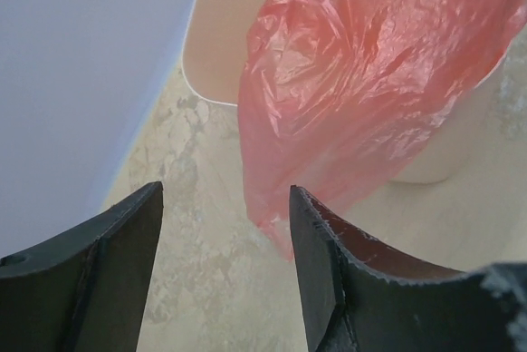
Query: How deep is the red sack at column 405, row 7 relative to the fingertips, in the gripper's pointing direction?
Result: about 3.8 centimetres
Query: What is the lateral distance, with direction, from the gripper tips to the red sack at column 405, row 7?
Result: right: 6.6 centimetres
